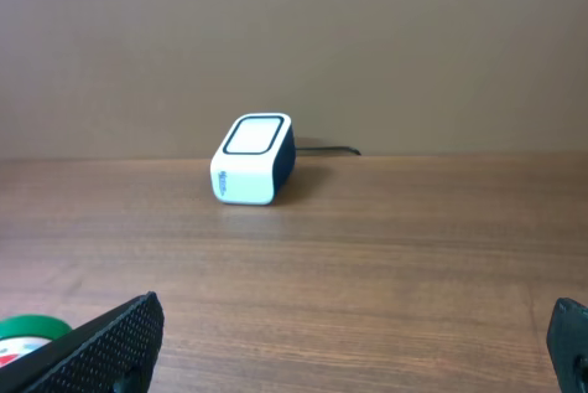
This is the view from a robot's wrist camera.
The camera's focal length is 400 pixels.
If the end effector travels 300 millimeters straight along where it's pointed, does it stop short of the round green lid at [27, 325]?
No
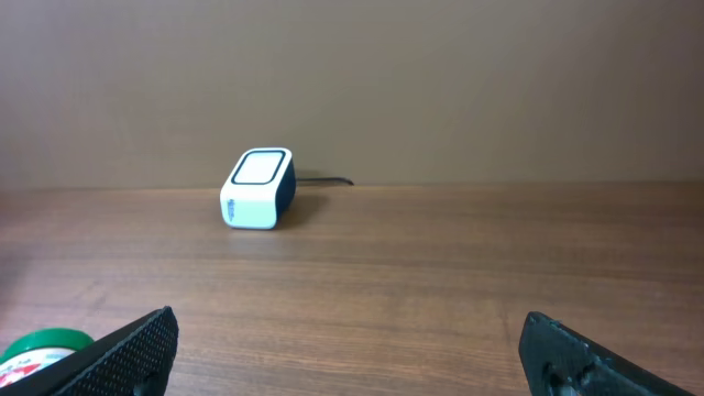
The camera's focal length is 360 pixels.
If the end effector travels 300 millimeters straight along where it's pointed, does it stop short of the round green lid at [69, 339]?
No
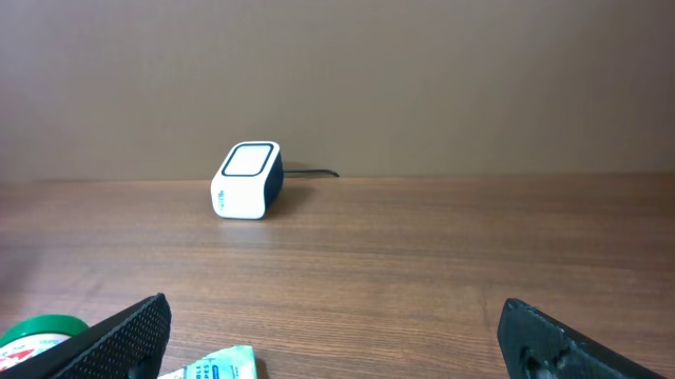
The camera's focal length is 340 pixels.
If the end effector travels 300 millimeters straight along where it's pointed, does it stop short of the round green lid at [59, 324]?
No
